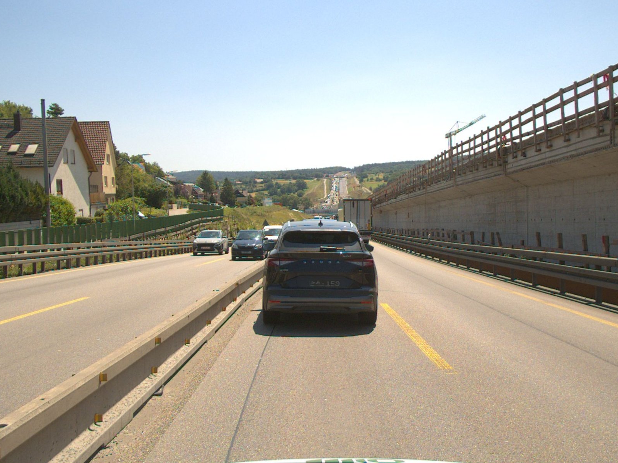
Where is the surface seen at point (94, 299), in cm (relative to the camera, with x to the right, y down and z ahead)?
(-463, 140, 1358)

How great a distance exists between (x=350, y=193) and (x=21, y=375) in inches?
1977

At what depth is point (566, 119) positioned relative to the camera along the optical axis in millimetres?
20887

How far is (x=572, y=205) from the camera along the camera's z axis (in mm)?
23367

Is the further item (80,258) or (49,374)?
(80,258)

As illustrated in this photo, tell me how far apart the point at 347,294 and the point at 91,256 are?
1949cm

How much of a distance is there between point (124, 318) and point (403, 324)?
4.68 meters

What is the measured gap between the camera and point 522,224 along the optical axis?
94.8ft

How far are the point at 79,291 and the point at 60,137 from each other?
45.3 m

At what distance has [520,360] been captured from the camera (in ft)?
23.8

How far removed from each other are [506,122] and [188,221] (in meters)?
31.3

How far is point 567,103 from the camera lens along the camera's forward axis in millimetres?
20723

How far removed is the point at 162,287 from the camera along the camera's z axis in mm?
16575

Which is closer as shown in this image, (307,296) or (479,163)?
(307,296)

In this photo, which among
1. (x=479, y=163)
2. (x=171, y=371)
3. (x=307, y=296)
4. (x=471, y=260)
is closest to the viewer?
(x=171, y=371)

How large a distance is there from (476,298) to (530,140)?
43.1 ft

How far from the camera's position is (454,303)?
12.9 meters

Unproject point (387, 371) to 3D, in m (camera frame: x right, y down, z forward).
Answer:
(0.84, 1.43, 6.67)

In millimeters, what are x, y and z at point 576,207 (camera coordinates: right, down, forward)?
(9962, -849, 22974)

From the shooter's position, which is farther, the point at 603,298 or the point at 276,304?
the point at 603,298

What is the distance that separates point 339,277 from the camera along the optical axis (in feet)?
29.3

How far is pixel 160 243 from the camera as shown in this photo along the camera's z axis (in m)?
38.1

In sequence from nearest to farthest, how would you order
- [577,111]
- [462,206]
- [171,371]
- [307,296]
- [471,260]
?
[171,371] < [307,296] < [577,111] < [471,260] < [462,206]
